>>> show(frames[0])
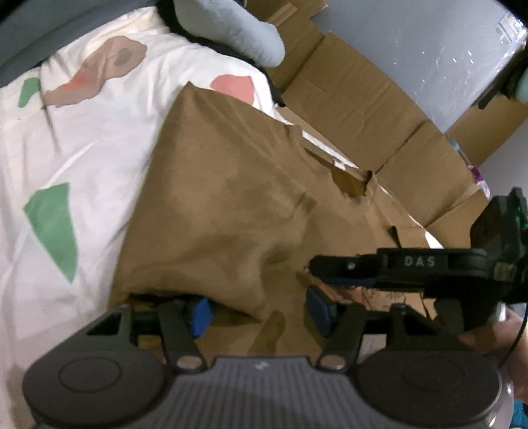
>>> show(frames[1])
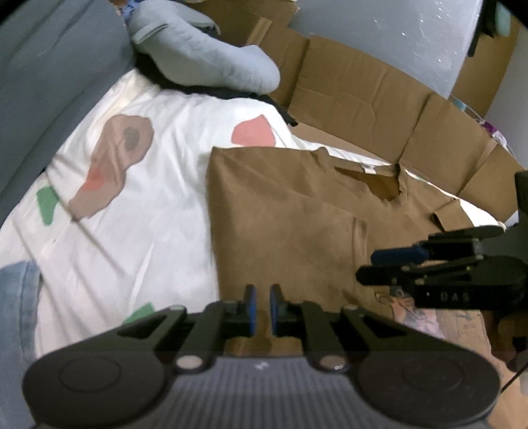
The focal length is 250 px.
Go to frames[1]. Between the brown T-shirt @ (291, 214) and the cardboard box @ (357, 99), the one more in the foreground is the brown T-shirt.
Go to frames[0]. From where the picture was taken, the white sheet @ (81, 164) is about 14.4 cm away.
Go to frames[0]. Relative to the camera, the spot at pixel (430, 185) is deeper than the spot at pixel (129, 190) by 31.2 cm.
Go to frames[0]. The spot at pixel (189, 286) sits 13.3 cm from the camera.
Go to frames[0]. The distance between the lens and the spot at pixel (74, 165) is 13.9 cm.
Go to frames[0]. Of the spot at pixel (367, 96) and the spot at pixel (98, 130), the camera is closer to the spot at pixel (98, 130).
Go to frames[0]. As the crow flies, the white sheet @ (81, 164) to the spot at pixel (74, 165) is 0.7 cm.
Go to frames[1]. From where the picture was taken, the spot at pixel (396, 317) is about 20.6 cm away.
